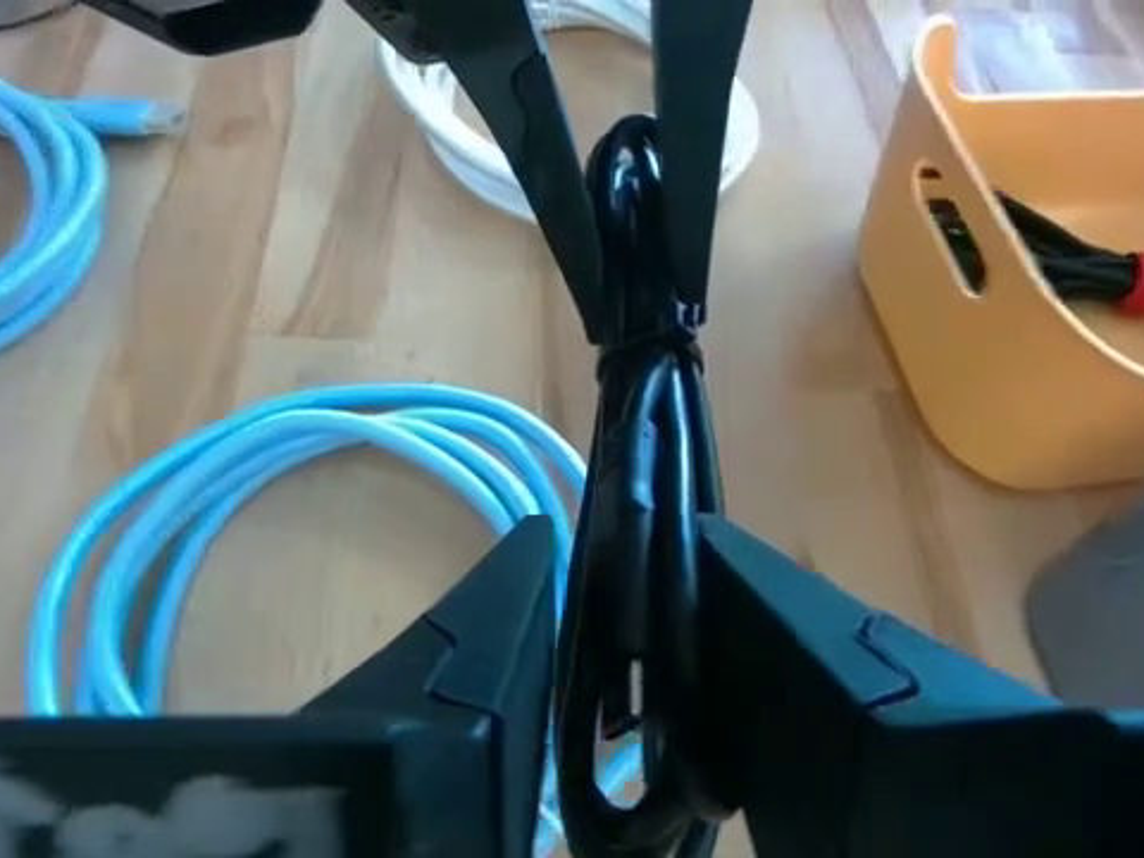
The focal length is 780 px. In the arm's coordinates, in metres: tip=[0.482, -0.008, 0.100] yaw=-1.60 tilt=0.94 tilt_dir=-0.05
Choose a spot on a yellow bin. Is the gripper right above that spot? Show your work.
Yellow bin: pixel (1068, 394)
Where the gripper would land: (637, 558)
Error right in the image ≈ 0.121 m
Error up in the image ≈ 0.071 m
Image right, in the arm's axes = (cos(yaw), sin(yaw)) = (cos(-1.60), sin(-1.60)) = (-0.029, -1.000)
Image up, in the arm's axes = (-sin(yaw), cos(yaw)) = (1.000, -0.029)
Move = error right · image right + error up · image up = 0.121 · (-0.029, -1.000) + 0.071 · (1.000, -0.029) = (0.067, -0.123) m
Goal = tip + move = (0.482, -0.008) + (0.067, -0.123) = (0.549, -0.131) m
Distance to move = √(0.067² + (-0.123)²) = 0.140 m
Lined up (within 0.02 m)? 0.140 ≥ 0.02, so no
